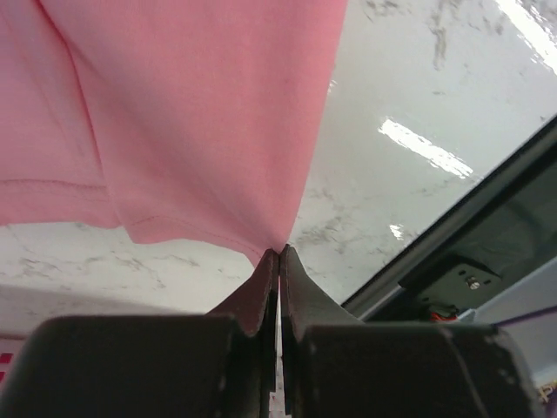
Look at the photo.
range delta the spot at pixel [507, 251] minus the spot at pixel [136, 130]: 5.1 inches
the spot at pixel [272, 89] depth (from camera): 6.0 inches
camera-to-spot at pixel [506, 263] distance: 11.6 inches
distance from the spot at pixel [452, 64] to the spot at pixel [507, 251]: 7.5 inches
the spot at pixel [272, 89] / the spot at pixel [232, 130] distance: 1.0 inches
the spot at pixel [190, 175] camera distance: 6.7 inches
